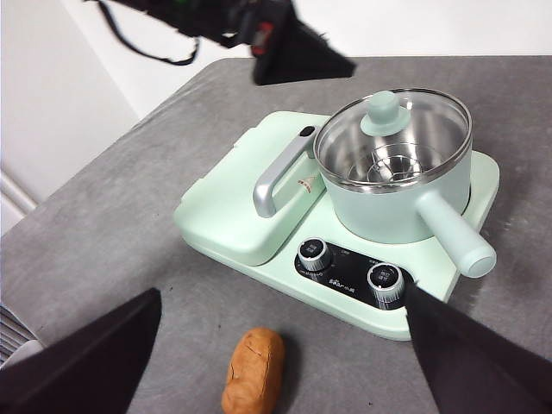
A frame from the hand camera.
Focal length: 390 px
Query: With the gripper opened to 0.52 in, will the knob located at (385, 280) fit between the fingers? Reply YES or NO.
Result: NO
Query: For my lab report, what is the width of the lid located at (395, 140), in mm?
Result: The real width of the lid located at (395, 140) is roughly 95 mm.
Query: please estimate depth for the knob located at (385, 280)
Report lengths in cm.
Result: Along the camera's viewing axis, the knob located at (385, 280) is 36.8 cm out.
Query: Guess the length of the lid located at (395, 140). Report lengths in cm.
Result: From one end to the other, the lid located at (395, 140) is roughly 15.0 cm.
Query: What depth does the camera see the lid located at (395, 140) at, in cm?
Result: The lid located at (395, 140) is at a depth of 39.7 cm.
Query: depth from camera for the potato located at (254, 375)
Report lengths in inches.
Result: The z-distance from the camera to the potato located at (254, 375) is 14.7 in.
